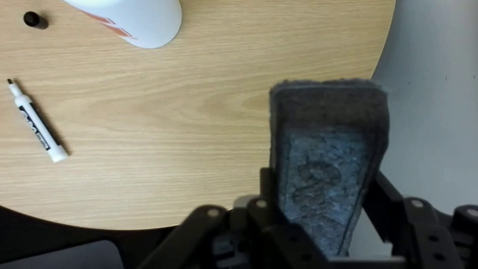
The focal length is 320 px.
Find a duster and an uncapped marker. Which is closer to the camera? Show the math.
Duster: at (326, 168), depth ≈ 13.1 cm
Uncapped marker: at (37, 123), depth ≈ 41.2 cm
Comparison: 13.1 < 41.2
Closer to the camera: duster
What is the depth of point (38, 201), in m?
0.438
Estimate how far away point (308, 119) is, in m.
0.119
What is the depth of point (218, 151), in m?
0.460
